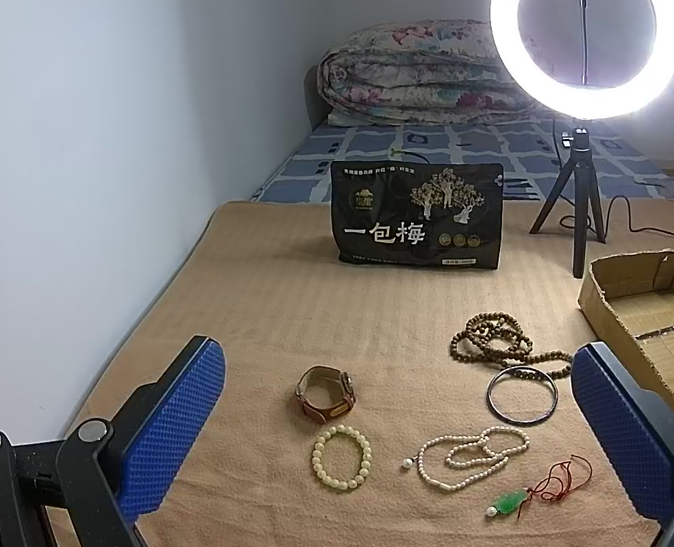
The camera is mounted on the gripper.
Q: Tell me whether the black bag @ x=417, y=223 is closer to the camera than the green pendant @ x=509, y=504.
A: No
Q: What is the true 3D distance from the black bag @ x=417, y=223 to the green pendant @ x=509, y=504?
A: About 37.9cm apart.
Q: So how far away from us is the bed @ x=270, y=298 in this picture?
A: That's 55.8cm.
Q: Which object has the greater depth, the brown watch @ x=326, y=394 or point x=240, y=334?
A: Looks like point x=240, y=334.
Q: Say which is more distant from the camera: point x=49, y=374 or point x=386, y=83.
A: It's point x=386, y=83.
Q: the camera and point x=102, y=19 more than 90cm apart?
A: No
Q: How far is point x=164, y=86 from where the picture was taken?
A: 56.5cm or so.
